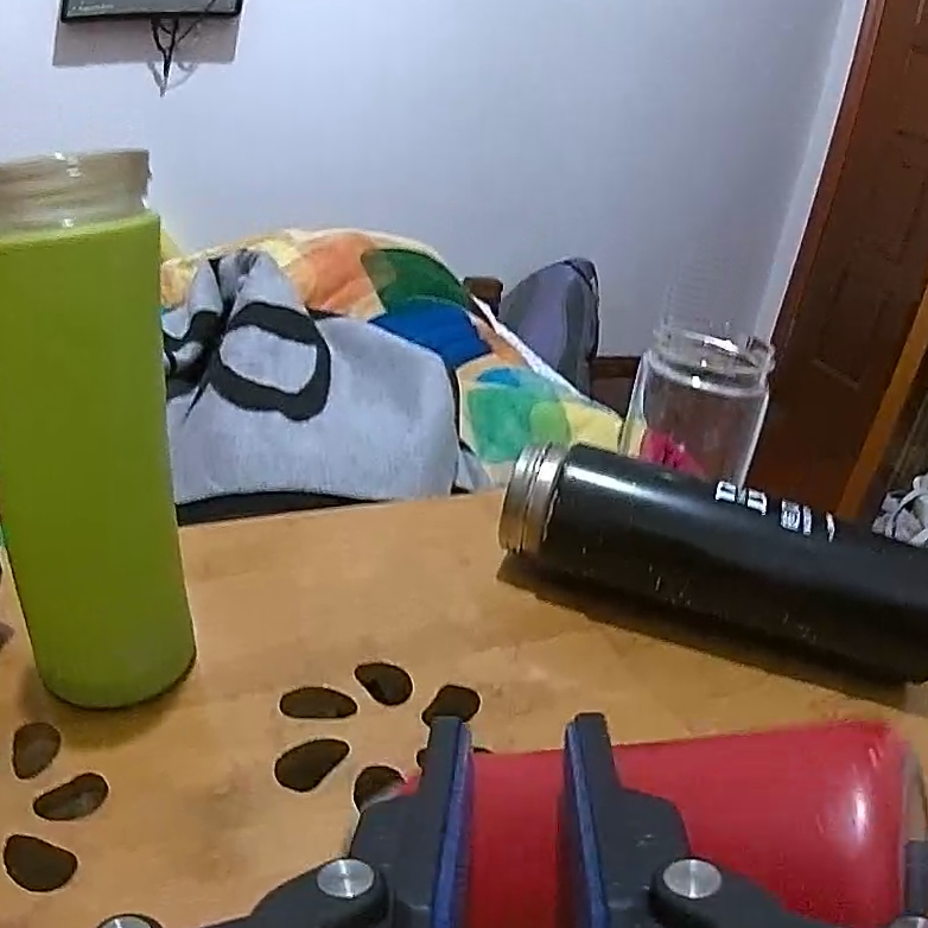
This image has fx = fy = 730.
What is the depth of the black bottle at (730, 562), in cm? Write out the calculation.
True size ≈ 5.9 cm
Endpoints: (712, 621), (753, 490)
Apparent size = √((753 - 712)² + (621 - 490)²) = 137 px
Distance from the camera = focal length · true size / apparent size = 730 · 5.9 / 137 = 31.4 cm
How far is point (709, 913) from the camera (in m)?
0.07
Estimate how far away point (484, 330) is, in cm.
87.9
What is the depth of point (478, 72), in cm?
154.2
